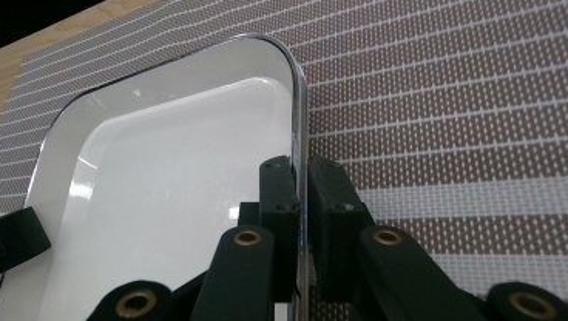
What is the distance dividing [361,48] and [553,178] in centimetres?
8.5

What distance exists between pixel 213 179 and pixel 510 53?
119 millimetres

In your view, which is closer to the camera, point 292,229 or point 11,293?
point 292,229

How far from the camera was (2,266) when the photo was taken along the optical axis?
0.453ft

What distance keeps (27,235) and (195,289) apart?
13.6 cm

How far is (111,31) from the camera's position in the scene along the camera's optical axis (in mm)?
250

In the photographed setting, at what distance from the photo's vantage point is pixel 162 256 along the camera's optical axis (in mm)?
132

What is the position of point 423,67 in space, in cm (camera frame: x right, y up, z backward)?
(5.4, 3.6, -13.3)

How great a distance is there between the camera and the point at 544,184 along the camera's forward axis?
0.102 m

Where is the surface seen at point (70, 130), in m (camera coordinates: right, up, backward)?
(-0.116, 0.016, -0.177)

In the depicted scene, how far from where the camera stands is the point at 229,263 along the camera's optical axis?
0.061m

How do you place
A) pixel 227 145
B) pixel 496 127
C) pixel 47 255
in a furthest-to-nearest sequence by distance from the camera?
pixel 47 255, pixel 227 145, pixel 496 127

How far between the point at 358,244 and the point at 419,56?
9.6 centimetres

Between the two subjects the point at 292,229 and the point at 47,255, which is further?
the point at 47,255

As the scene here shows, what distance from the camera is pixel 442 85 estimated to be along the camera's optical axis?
127mm

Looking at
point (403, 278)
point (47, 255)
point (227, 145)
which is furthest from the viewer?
point (47, 255)

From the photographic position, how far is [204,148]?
15.0 cm

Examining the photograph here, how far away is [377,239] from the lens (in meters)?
0.069

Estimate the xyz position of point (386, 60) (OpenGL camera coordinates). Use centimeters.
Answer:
(4.2, 4.1, -14.1)

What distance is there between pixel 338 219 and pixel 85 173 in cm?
16.1

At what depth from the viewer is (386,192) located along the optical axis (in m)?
0.120

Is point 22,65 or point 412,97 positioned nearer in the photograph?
point 412,97

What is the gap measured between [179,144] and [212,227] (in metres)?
0.055
